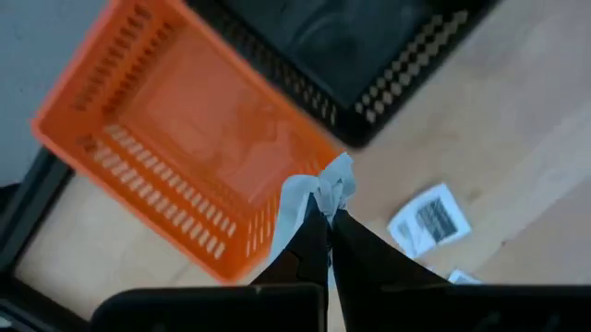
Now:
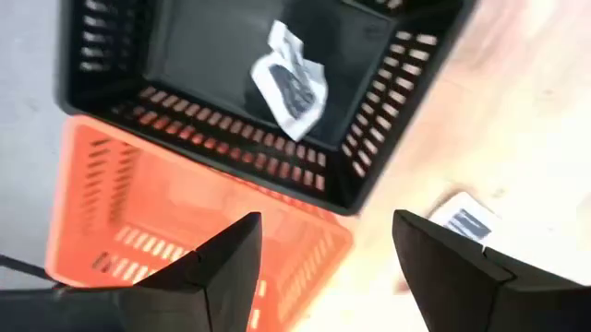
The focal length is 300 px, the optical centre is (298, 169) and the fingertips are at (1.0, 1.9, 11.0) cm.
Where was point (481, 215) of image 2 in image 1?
[452, 211]
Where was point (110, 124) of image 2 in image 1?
out of view
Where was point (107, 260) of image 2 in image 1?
[92, 142]
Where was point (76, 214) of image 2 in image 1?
[81, 82]
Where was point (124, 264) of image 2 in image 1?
[107, 152]
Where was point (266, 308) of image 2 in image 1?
[232, 245]
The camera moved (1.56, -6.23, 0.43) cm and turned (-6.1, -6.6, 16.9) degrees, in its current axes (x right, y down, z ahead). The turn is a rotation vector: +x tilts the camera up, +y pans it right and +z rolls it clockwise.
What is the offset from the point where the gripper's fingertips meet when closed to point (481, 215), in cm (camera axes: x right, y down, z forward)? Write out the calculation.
In image 1: (452, 211)
Lens distortion: small
Corrected for the turn = (452, 211) rotated by (6.1, 6.6, -16.9) degrees = (499, 126)
Shift in y = 126 - 215 = -89 px
Pixels from centre = 126 - 169 = -43 px
Depth = (focal length * move down - pixels from centre * move ahead) / shift = (300 * (-6.23) - (-43) * 0.43) / (-89) = (-1869 - (-18.49)) / (-89) = -1850.51 / (-89) = 20.8 cm
Right of the camera ≈ 12.9 cm
Down from the camera ≈ 3.2 cm
Offset = (right, down, depth) - fingertips = (12.9, 3.2, 20.8) - (1.0, 1.9, 11.0) = (11.9, 1.3, 9.8) cm
Would closing now pinch that exact spot? no
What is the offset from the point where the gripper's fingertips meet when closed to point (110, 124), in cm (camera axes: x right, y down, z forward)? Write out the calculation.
In image 1: out of view, so can't triangulate
Depth by eye ≈ 13.8 cm
Right of the camera = (x - centre x) * depth / focal length = (110 - 298) * 13.8 / 300 = -8.6 cm
Down from the camera = (y - centre y) * depth / focal length = (124 - 169) * 13.8 / 300 = -2.1 cm
Offset = (right, down, depth) - fingertips = (-8.6, -2.1, 13.8) - (1.0, 1.9, 11.0) = (-9.6, -4.0, 2.8) cm
Would closing now pinch that exact spot? no
